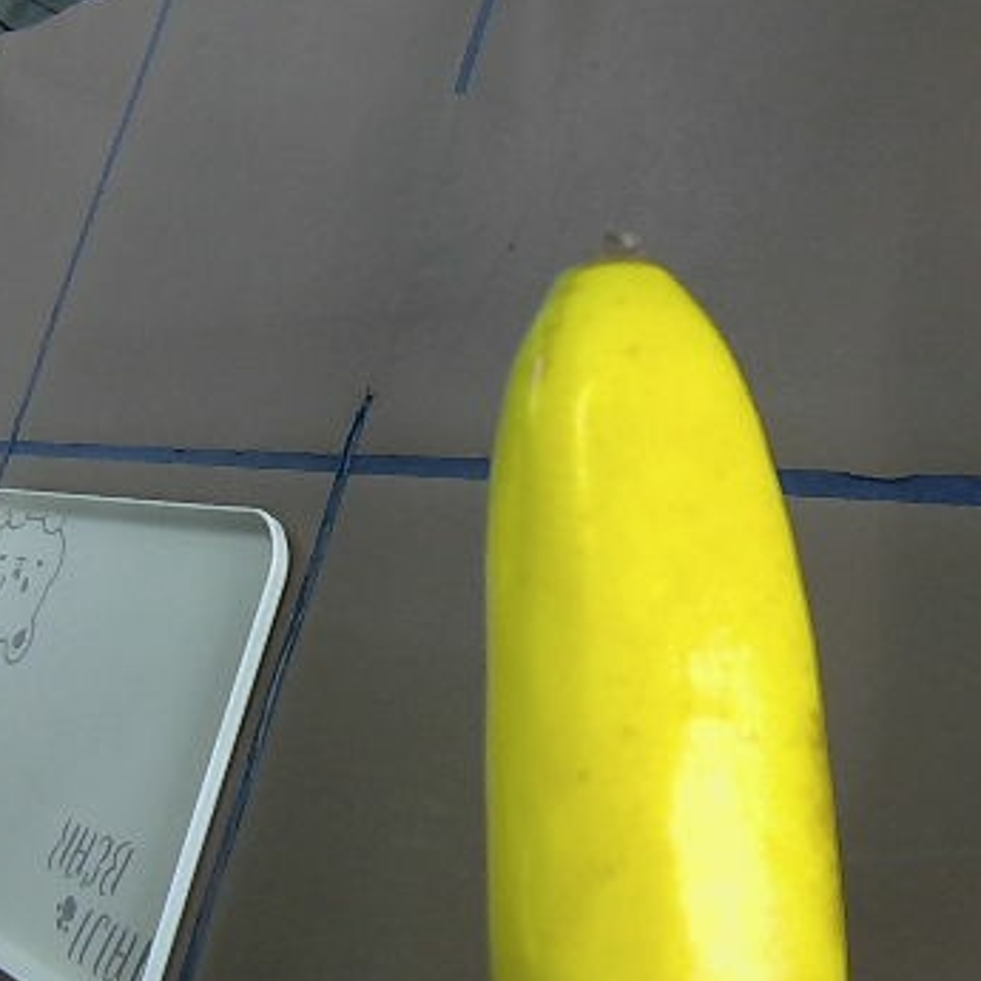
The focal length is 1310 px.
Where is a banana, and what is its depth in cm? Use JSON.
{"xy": [658, 789], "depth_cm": 13.7}
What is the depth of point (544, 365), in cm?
16.5
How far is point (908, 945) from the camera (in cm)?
39.0
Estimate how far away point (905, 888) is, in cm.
39.7
